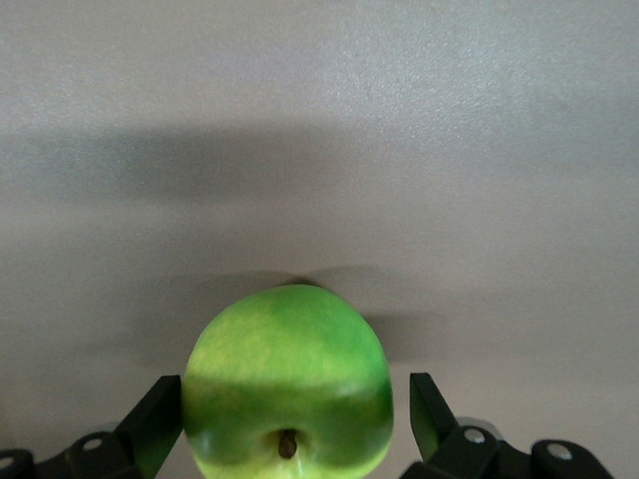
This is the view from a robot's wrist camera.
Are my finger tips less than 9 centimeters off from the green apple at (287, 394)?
yes
